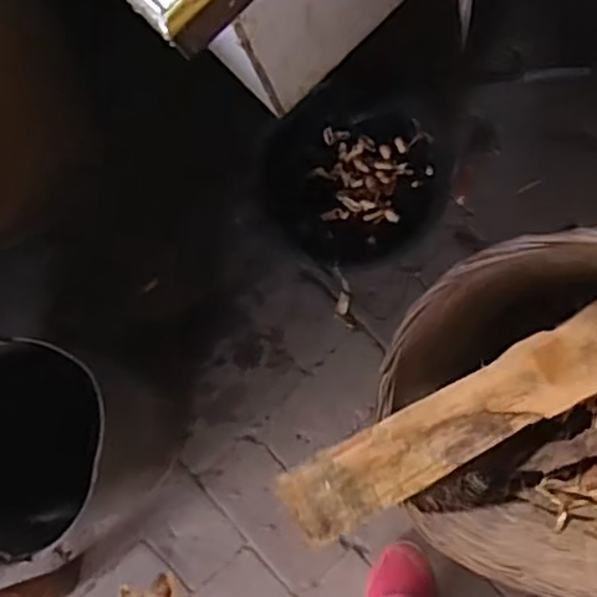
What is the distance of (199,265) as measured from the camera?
1.24 metres

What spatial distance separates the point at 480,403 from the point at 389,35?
52.9cm

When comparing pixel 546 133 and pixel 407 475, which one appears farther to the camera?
pixel 546 133

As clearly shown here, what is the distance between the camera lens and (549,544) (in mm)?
820

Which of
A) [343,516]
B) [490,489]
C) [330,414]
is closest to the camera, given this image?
[343,516]

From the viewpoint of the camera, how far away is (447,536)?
765 millimetres

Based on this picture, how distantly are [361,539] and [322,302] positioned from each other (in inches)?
14.66

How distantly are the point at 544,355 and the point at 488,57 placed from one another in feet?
1.90

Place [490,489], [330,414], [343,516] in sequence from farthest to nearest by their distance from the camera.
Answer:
[330,414] → [490,489] → [343,516]

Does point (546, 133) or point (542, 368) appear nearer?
point (542, 368)

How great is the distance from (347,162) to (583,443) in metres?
0.53

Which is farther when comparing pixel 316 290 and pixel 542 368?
pixel 316 290

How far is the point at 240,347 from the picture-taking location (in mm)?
1236

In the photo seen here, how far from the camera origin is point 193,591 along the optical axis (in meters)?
1.18

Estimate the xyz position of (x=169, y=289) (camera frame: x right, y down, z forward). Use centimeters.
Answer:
(-20.6, -1.5, 124.2)

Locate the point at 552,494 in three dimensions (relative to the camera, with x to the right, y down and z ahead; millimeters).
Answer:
(302, 233, 858)

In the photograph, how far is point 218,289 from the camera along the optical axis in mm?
1239

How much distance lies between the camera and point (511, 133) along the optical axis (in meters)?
1.21

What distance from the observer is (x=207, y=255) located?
123.7cm

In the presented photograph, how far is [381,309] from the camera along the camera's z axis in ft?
3.84

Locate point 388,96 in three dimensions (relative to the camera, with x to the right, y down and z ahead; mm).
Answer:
(129, -285, 1056)

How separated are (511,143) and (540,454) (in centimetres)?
57.9

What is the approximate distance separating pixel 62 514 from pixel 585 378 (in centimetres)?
63.8
